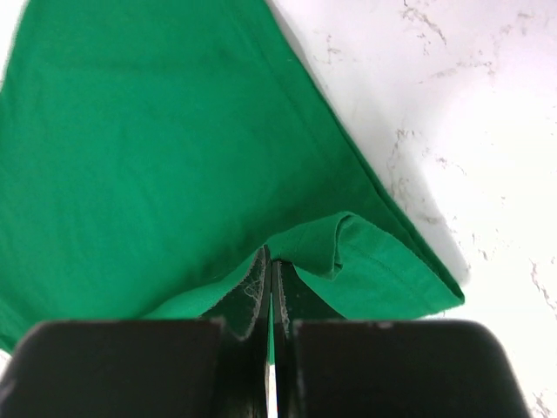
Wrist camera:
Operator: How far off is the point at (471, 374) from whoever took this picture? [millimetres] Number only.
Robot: 30
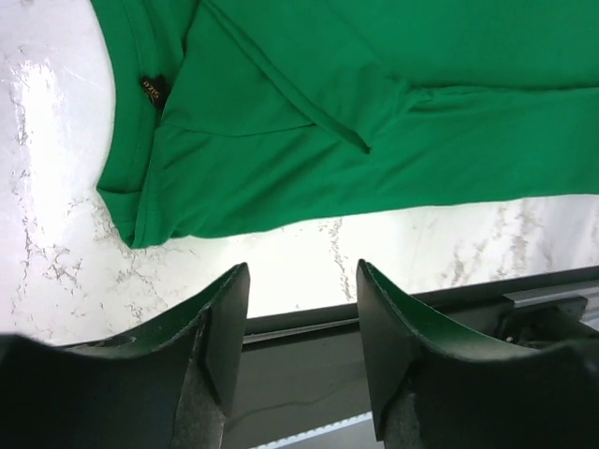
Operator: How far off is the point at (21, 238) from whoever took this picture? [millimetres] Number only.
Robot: 218
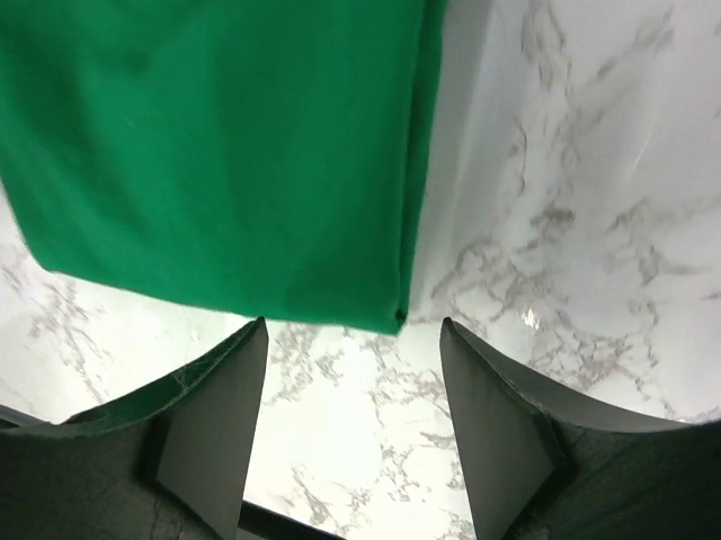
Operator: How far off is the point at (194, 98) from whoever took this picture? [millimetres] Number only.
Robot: 131
